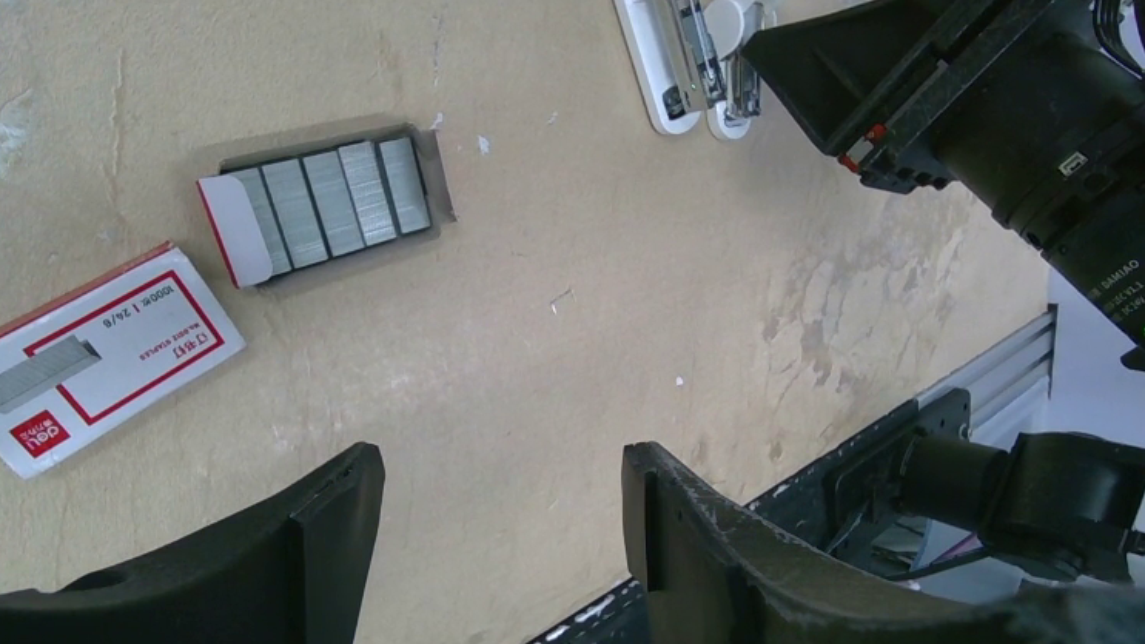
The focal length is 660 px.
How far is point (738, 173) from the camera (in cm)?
35.9
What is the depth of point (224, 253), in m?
0.205
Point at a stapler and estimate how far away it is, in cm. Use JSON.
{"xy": [664, 48], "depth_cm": 30.9}
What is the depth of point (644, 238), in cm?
32.5
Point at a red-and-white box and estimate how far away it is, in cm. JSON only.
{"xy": [82, 359], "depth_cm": 18.5}
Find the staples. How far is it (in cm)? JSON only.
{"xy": [329, 204], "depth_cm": 22.6}
